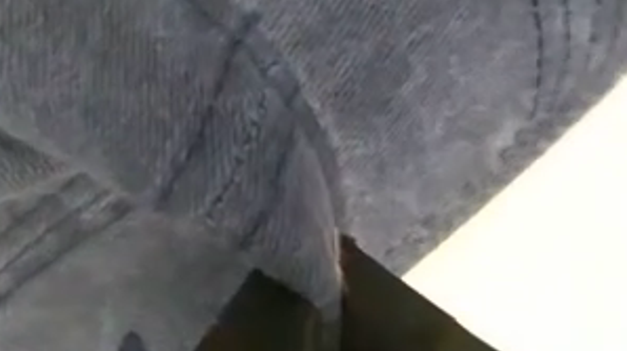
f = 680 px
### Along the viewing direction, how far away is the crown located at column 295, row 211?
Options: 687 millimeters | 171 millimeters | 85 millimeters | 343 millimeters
85 millimeters

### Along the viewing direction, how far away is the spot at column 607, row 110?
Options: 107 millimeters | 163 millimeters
163 millimeters

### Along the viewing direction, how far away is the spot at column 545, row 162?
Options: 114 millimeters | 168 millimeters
168 millimeters

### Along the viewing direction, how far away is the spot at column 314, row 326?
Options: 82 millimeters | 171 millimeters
82 millimeters

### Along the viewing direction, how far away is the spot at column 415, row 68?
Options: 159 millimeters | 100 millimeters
100 millimeters

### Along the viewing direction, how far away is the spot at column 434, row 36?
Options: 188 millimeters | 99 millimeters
99 millimeters

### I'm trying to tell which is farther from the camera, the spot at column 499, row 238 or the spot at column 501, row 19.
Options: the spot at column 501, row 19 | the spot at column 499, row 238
the spot at column 499, row 238

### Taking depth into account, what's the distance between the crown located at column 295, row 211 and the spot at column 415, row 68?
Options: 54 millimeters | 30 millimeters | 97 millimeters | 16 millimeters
30 millimeters

